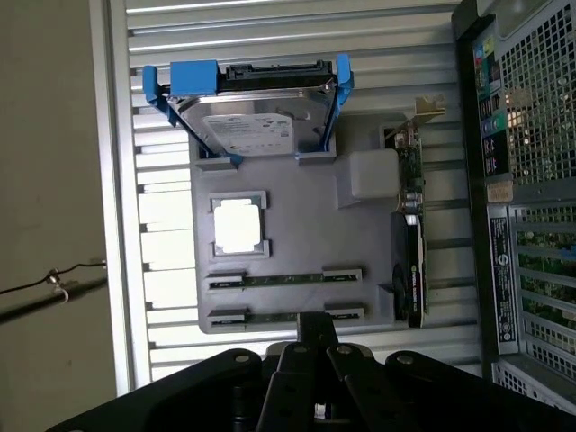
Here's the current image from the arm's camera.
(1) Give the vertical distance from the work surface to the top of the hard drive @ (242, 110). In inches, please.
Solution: 6.5 in
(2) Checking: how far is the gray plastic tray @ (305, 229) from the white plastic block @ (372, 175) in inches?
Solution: 5.7 in
